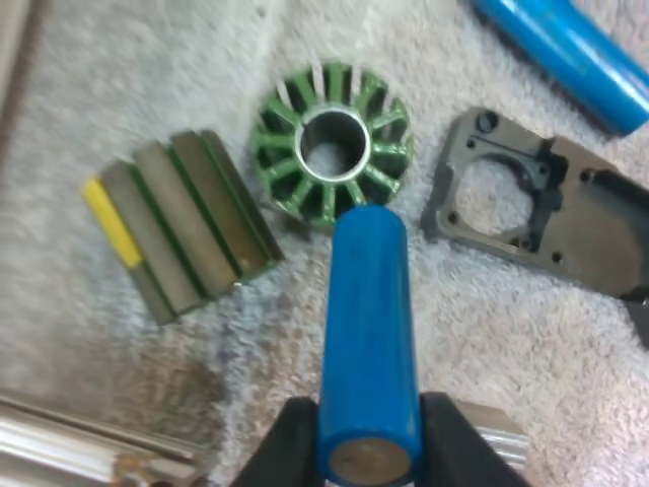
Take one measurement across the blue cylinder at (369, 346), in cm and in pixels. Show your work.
Actual size ≈ 1.3 cm
Endpoints: (325, 346), (413, 346)
Apparent size = 413 - 325 = 88 px
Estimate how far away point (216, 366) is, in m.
0.178
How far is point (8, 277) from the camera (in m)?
0.177
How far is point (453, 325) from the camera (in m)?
0.179
